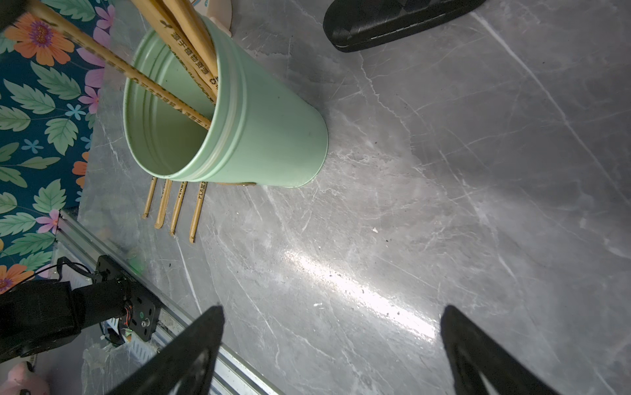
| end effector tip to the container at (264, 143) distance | 0.122 metres |
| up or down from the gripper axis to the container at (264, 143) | up |
